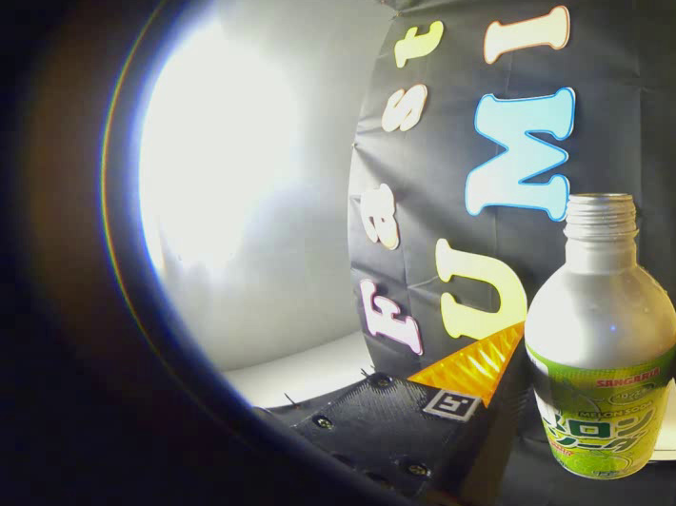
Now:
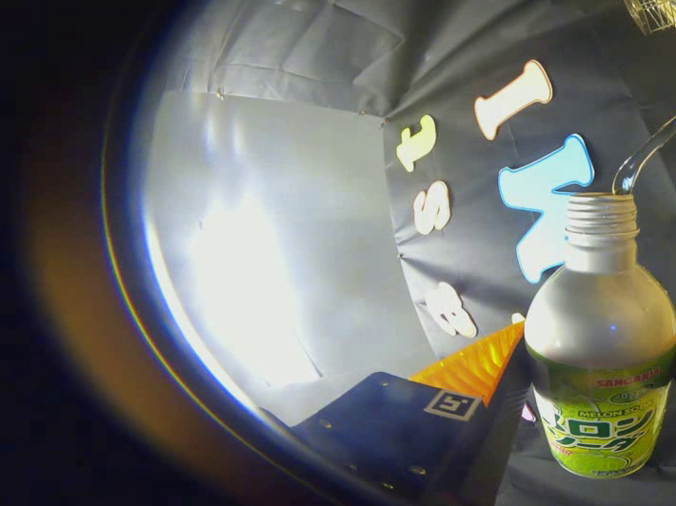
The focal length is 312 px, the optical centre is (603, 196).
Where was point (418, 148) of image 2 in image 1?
[416, 49]
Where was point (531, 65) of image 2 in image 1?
[560, 10]
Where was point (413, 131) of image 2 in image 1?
[420, 32]
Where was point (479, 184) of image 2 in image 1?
[458, 101]
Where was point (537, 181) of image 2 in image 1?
[515, 118]
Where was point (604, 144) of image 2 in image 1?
[592, 107]
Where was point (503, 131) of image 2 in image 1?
[503, 60]
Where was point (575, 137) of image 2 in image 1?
[569, 91]
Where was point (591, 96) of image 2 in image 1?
[602, 60]
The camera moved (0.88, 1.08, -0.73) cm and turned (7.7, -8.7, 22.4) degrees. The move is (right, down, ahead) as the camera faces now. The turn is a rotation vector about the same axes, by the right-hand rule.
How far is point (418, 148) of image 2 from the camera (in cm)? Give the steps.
Same point in image 1: (416, 49)
Lens distortion: too large to triangulate
Depth by eye ≈ 107.6 cm
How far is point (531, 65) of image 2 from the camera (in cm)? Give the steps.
Same point in image 1: (560, 10)
Lens distortion: too large to triangulate
Depth by eye ≈ 83.8 cm
